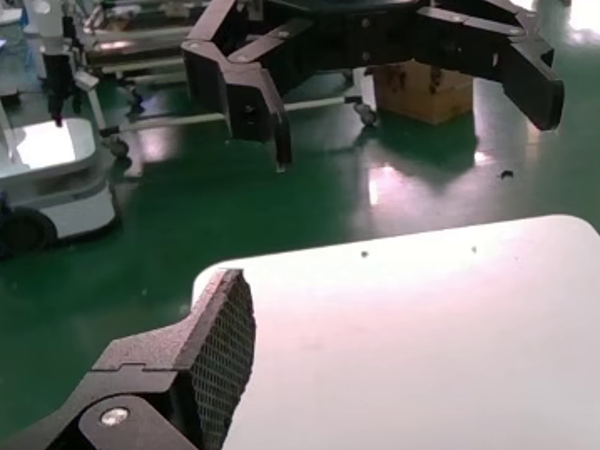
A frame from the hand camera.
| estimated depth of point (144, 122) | 3.24 meters |
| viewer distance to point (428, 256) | 1.01 meters |
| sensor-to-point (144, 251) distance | 2.49 meters |
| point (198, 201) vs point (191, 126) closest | Point (198, 201) |
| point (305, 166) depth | 2.88 meters |
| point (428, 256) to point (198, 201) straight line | 1.80 meters |
